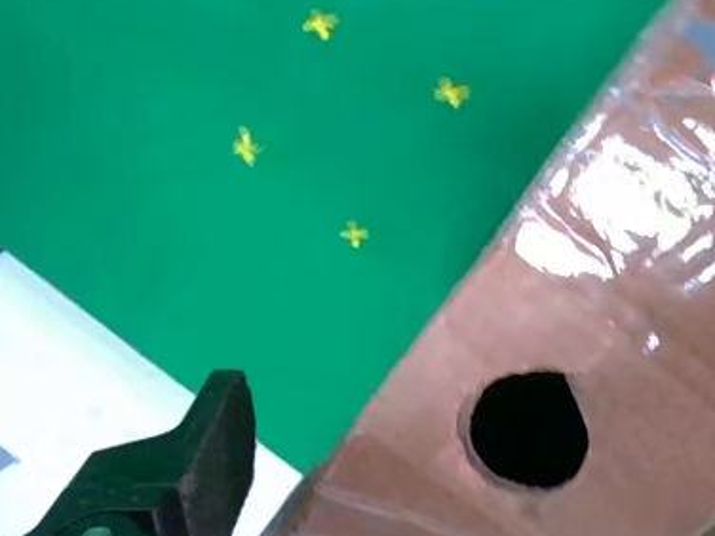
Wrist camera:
Okay, point column 29, row 398 versus point column 423, row 286: which one's closer to the camera? Answer in a sentence. Depth-wise, of point column 29, row 398 and point column 423, row 286, the nearer is point column 423, row 286.
Not the pixel distance, the real one: how far is point column 193, row 217 from point column 423, row 286 (inches)? Answer in a sentence. The 3D distance between point column 193, row 217 and point column 423, row 286 comes to 4.3 in.
At what distance from the camera does point column 193, row 217 appear (inches)? Answer in a sentence. From where the picture was taken, point column 193, row 217 is about 15.4 in away.
How far off is point column 708, row 508 from whoever took this picture (inches)? Answer in a sentence. The depth of point column 708, row 508 is 4.2 in.
Estimate the distance from the camera to point column 501, row 12. Report lengths in inches. Answer in a sentence. In camera coordinates, point column 501, row 12 has a depth of 12.5 in.
